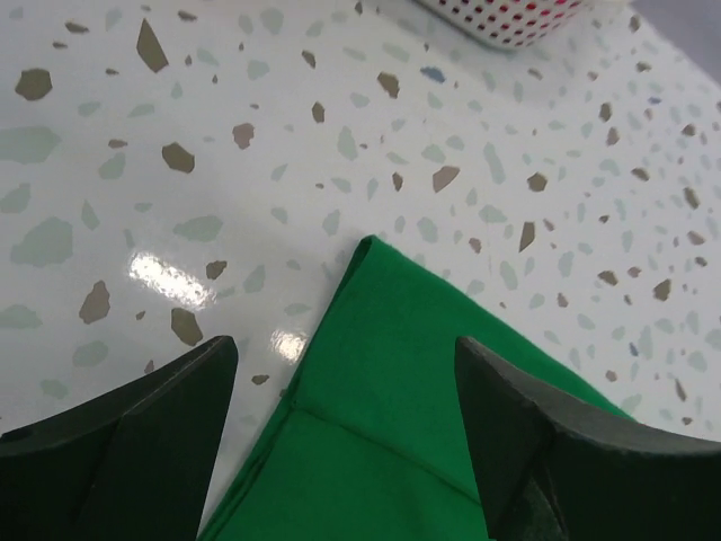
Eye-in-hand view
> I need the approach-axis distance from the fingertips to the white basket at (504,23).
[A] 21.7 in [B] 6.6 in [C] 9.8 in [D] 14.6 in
C
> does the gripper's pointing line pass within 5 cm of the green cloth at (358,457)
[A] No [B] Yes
A
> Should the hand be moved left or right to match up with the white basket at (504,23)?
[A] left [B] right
B
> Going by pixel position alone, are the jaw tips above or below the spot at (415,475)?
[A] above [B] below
A
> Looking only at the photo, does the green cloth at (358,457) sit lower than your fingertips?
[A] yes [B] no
A
